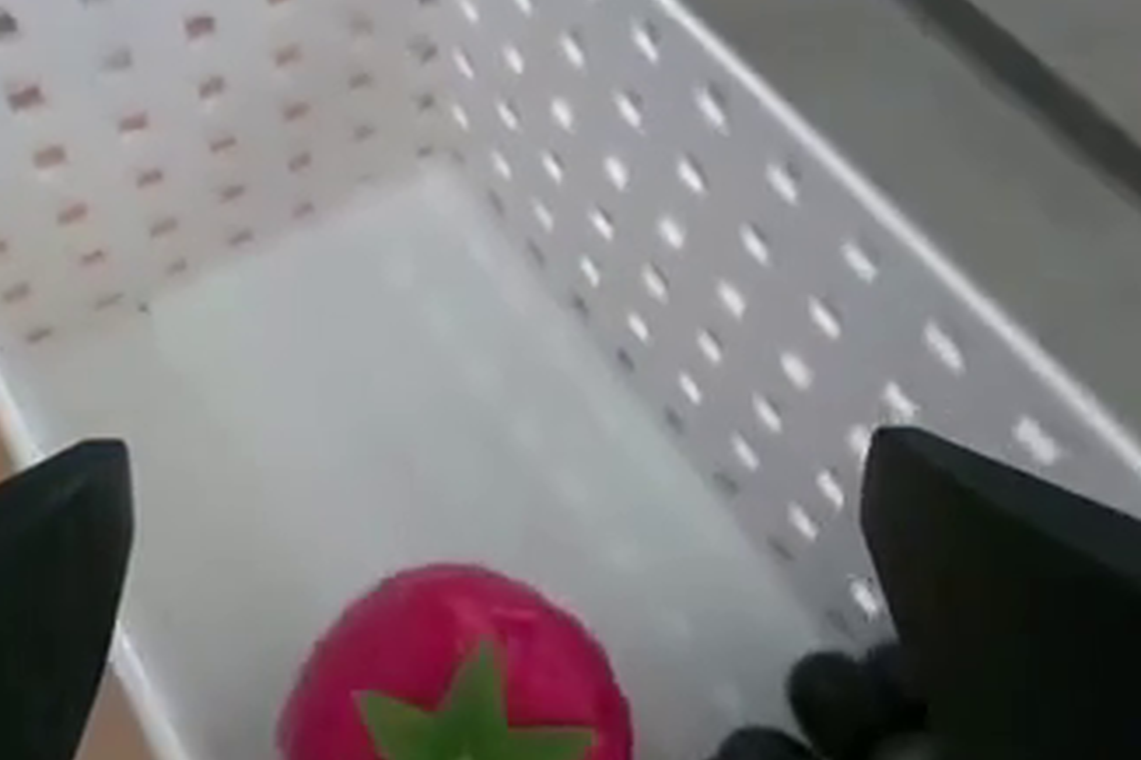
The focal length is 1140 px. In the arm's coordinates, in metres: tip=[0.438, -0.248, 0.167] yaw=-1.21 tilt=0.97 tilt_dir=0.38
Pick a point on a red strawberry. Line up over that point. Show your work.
Red strawberry: at (460, 726)
Spot straight below the gripper: (497, 747)
Gap right in the picture ≈ -0.006 m
Gap up in the picture ≈ 0.003 m
Picture right, in the arm's axes = (cos(yaw), sin(yaw)) = (cos(-1.21), sin(-1.21)) = (0.353, -0.936)
Picture up, in the arm's axes = (-sin(yaw), cos(yaw)) = (0.936, 0.353)
Move = gap right × picture right + gap up × picture up = -0.006 × (0.353, -0.936) + 0.003 × (0.936, 0.353) = (0.001, 0.007) m
Goal = tip + move = (0.438, -0.248) + (0.001, 0.007) = (0.439, -0.241) m
Distance to move = √(0.001² + 0.007²) = 0.007 m
Lined up before the move (within 0.02 m)? 0.007 < 0.02, so yes
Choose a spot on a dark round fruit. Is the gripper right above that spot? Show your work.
Dark round fruit: at (838, 702)
Spot straight below the gripper: (497, 747)
Gap right in the picture ≈ 0.063 m
Gap up in the picture ≈ 0.012 m
Picture right, in the arm's axes = (cos(yaw), sin(yaw)) = (cos(-1.21), sin(-1.21)) = (0.353, -0.936)
Picture up, in the arm's axes = (-sin(yaw), cos(yaw)) = (0.936, 0.353)
Move = gap right × picture right + gap up × picture up = 0.063 × (0.353, -0.936) + 0.012 × (0.936, 0.353) = (0.033, -0.055) m
Goal = tip + move = (0.438, -0.248) + (0.033, -0.055) = (0.471, -0.303) m
Distance to move = √(0.033² + (-0.055)²) = 0.064 m
Lined up (within 0.02 m)? 0.064 ≥ 0.02, so no
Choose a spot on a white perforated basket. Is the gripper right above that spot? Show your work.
White perforated basket: at (390, 229)
Spot straight below the gripper: (497, 747)
Gap right in the picture ≈ -0.023 m
Gap up in the picture ≈ 0.157 m
Picture right, in the arm's axes = (cos(yaw), sin(yaw)) = (cos(-1.21), sin(-1.21)) = (0.353, -0.936)
Picture up, in the arm's axes = (-sin(yaw), cos(yaw)) = (0.936, 0.353)
Move = gap right × picture right + gap up × picture up = -0.023 × (0.353, -0.936) + 0.157 × (0.936, 0.353) = (0.139, 0.077) m
Goal = tip + move = (0.438, -0.248) + (0.139, 0.077) = (0.577, -0.171) m
Distance to move = √(0.139² + 0.077²) = 0.159 m
Lined up (within 0.02 m)? 0.159 ≥ 0.02, so no
